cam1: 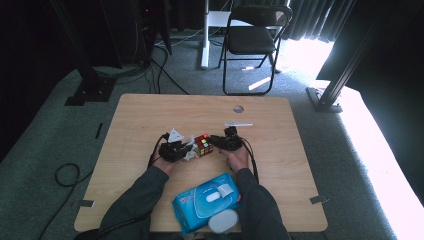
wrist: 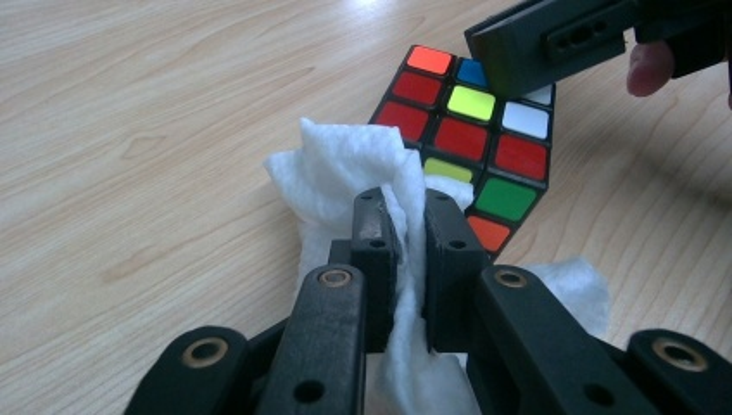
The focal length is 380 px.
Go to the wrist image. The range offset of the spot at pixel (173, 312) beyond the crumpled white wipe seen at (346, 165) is 3 centimeters.
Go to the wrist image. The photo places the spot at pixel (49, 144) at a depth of 18 centimeters.
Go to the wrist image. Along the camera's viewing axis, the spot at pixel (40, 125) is 18 centimeters out.
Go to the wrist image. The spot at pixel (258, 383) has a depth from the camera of 6 centimeters.
